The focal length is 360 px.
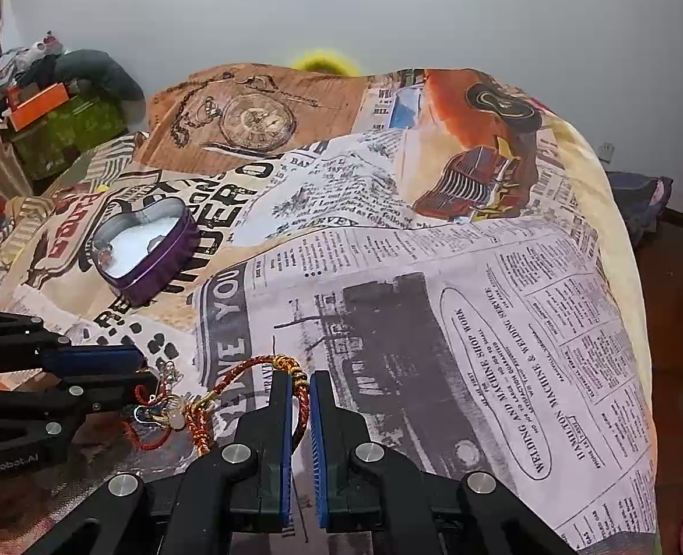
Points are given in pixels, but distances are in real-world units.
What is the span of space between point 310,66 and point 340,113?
2.747ft

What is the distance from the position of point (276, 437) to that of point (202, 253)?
24.4 centimetres

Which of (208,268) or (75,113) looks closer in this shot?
(208,268)

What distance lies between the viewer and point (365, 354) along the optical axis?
0.636ft

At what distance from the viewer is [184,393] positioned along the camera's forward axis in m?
0.164

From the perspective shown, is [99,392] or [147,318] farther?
[147,318]

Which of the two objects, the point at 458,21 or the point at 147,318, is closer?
the point at 147,318

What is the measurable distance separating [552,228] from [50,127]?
172.1 cm

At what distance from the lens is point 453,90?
0.593m

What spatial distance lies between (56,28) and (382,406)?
222.9cm

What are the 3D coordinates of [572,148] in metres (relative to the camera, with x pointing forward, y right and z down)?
(0.463, 0.375, -0.205)

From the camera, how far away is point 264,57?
4.088 feet

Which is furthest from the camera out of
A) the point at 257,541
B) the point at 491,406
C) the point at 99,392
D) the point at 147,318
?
the point at 147,318

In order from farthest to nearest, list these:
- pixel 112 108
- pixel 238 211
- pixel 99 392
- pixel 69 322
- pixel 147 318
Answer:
pixel 112 108 → pixel 238 211 → pixel 69 322 → pixel 147 318 → pixel 99 392

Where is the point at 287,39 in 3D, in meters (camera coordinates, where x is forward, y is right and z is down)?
(1.183, -0.180, -0.940)

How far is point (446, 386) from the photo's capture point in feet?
0.601

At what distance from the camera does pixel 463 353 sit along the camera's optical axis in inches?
7.90

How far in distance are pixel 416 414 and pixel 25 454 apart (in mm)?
174

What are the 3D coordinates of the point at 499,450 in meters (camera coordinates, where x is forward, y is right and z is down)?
(0.149, 0.080, 0.082)

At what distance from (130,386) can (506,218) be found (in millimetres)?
325

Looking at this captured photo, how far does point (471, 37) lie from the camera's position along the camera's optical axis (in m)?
1.051

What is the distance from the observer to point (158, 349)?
0.185 metres

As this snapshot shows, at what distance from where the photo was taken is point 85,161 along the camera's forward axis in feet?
3.100
